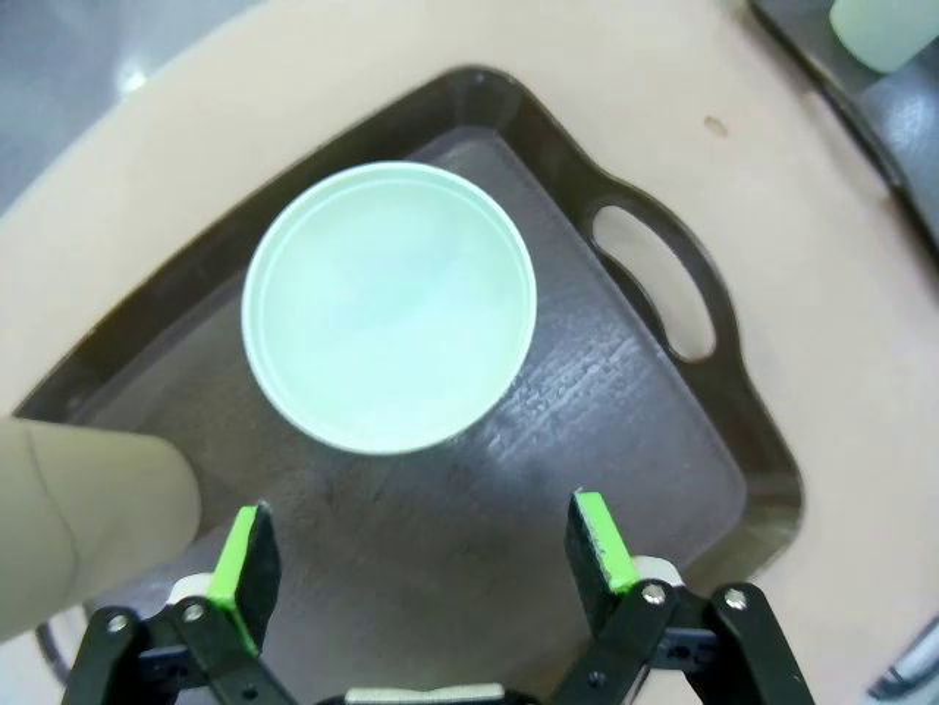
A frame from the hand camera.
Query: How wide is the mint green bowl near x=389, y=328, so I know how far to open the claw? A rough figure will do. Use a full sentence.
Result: From the image, the width of the mint green bowl near x=389, y=328 is estimated at 11 centimeters.
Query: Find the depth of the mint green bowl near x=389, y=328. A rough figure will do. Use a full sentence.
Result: The picture puts the mint green bowl near x=389, y=328 at a depth of 21 centimeters.
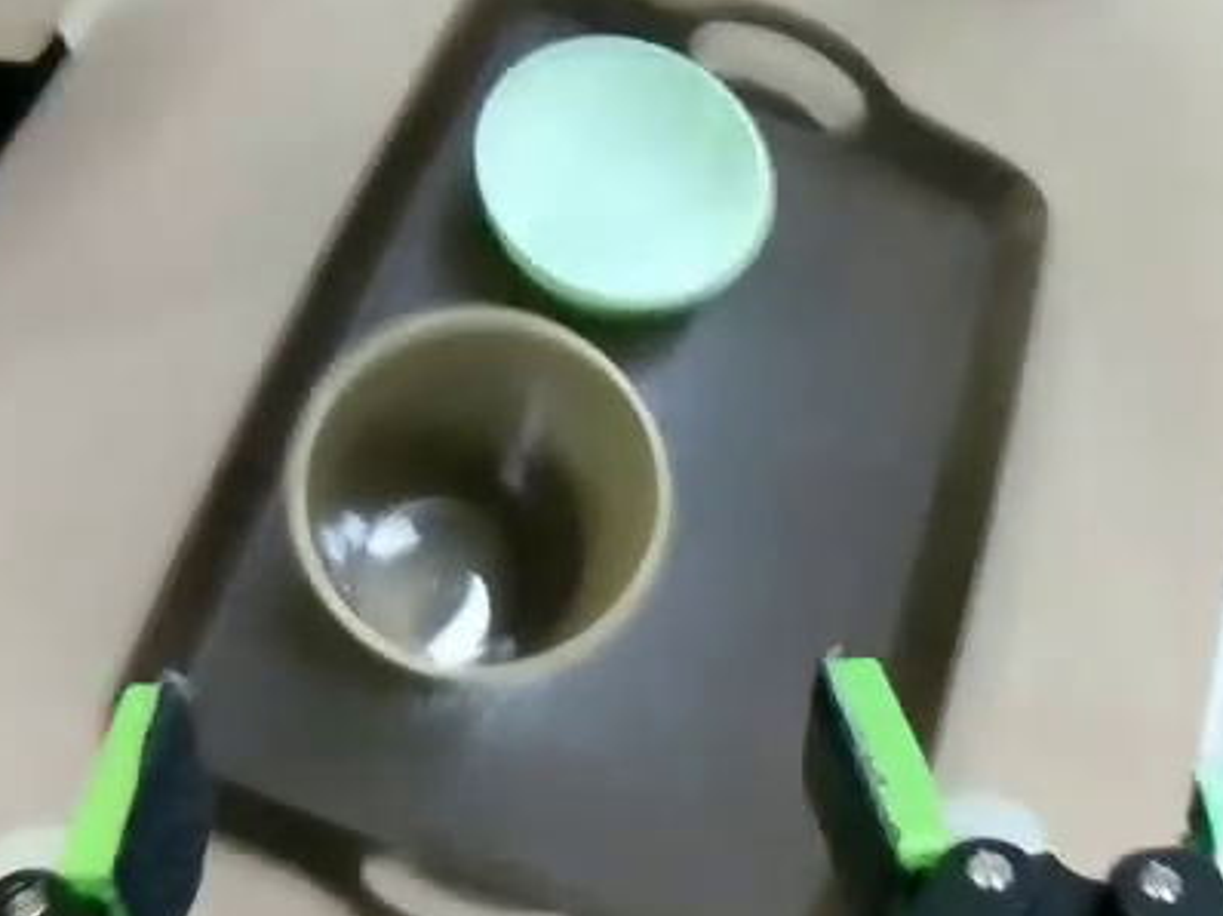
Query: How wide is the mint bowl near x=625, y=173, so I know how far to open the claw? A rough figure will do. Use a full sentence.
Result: From the image, the width of the mint bowl near x=625, y=173 is estimated at 12 centimeters.
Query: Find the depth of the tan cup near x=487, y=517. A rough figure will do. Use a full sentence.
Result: The picture puts the tan cup near x=487, y=517 at a depth of 41 centimeters.
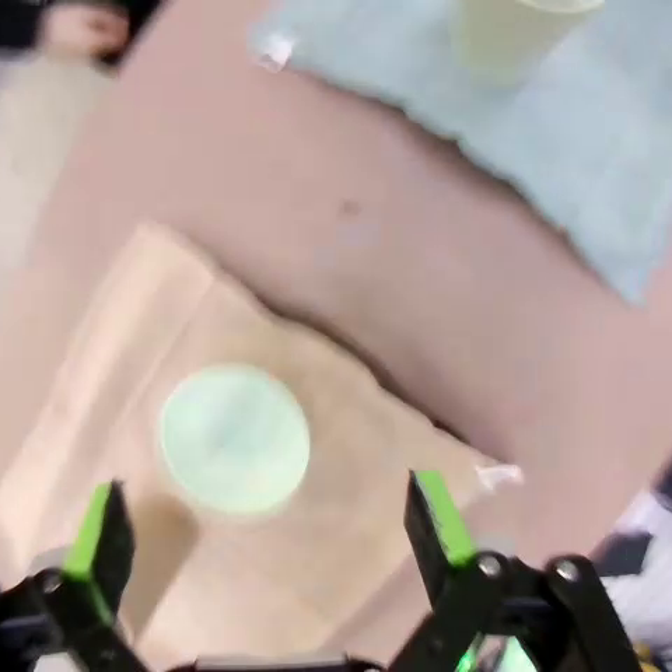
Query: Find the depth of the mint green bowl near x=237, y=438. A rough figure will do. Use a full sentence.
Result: The picture puts the mint green bowl near x=237, y=438 at a depth of 37 centimeters.
